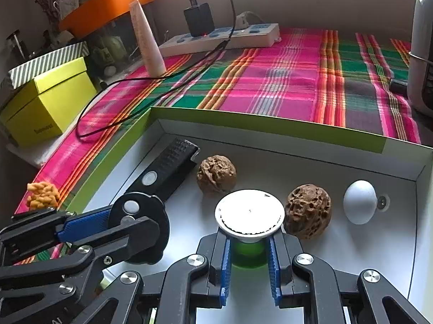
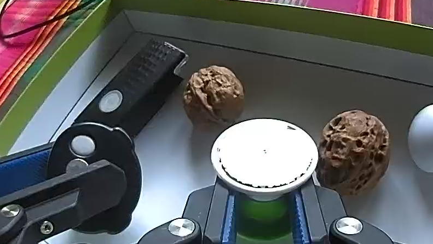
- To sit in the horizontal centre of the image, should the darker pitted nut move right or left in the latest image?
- left
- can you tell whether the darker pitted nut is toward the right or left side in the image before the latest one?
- right
